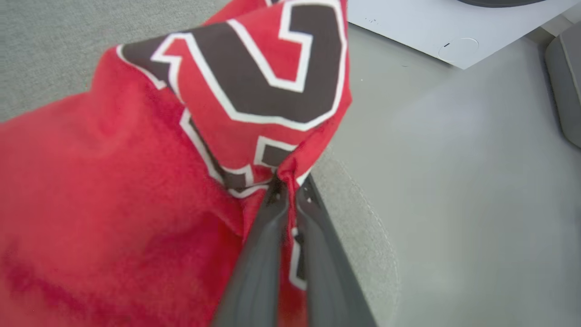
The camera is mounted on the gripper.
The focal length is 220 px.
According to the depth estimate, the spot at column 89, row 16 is 14.0 cm from the camera.
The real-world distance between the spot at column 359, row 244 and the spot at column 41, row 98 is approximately 21.9 cm.
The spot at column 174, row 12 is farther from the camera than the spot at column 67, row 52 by 3.3 cm.
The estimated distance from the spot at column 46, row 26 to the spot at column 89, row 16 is 2.5 cm.
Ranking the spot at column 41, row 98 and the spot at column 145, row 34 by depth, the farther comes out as the spot at column 145, row 34.
